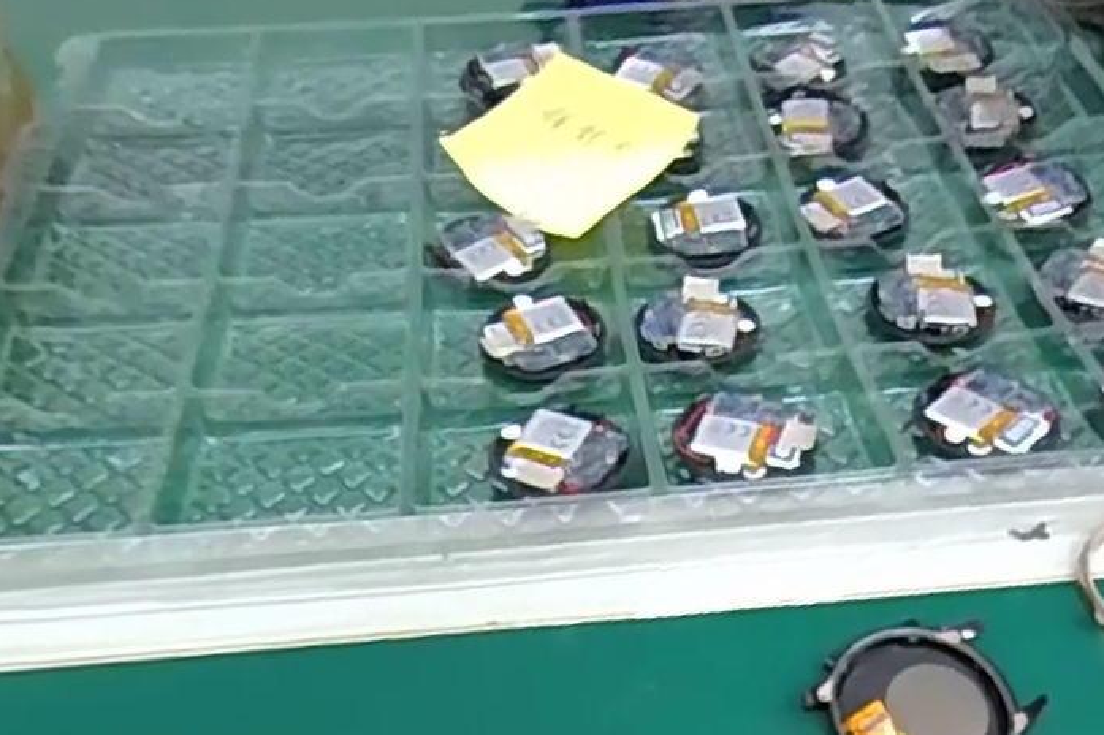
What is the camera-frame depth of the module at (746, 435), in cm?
35.4
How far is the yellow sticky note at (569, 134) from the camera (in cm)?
45.4
